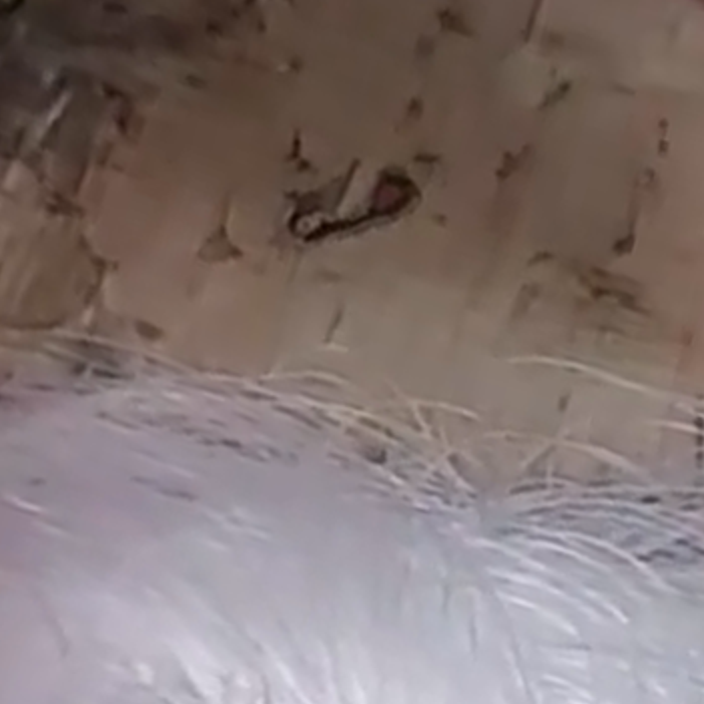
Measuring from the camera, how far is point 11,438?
0.341 m

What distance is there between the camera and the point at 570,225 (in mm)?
357

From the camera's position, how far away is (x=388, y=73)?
0.374 meters

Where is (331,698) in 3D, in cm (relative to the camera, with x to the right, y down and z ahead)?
(-0.4, 6.7, 30.6)

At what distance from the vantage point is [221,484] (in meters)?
0.333

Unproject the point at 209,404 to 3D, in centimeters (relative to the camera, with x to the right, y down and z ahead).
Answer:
(-3.0, 1.1, 34.5)

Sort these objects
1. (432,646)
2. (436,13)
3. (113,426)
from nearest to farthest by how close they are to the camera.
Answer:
(432,646) → (113,426) → (436,13)

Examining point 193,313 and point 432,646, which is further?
point 193,313

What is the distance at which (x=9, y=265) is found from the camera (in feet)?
1.202

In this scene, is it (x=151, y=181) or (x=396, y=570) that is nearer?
(x=396, y=570)

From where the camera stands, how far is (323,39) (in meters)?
0.377

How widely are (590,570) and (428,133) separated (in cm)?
11.3

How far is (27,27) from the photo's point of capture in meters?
0.390

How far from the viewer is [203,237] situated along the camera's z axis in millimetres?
364

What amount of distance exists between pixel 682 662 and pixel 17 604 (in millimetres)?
133

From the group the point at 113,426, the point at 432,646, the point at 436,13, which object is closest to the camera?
the point at 432,646

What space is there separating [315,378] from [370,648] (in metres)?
0.065

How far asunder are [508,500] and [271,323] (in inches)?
2.65

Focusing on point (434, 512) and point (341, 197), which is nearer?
point (434, 512)

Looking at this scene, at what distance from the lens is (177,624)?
0.313 metres

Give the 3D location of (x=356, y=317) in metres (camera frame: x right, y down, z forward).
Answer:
(0.001, -0.007, 0.353)

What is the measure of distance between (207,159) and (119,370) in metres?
0.055

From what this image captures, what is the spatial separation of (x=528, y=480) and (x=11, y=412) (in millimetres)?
112
